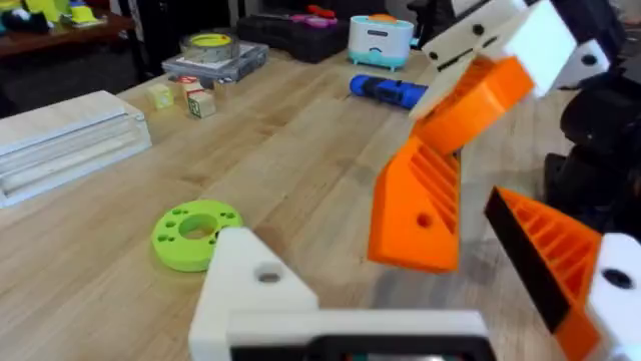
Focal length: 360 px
Q1. Camera-to-point at (381, 247) range?
A1. About 16 centimeters.

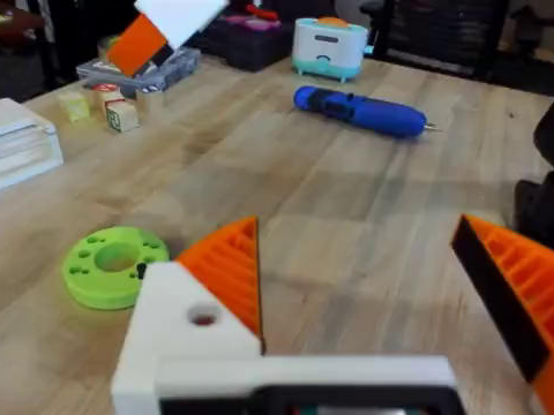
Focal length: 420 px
Q2. Camera-to-point at (182, 361) range?
A2. About 10 centimeters.

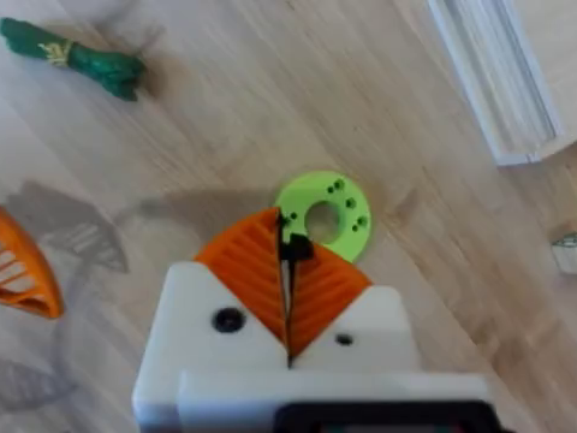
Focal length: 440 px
Q3. Camera-to-point at (303, 51) range?
A3. About 39 centimeters.

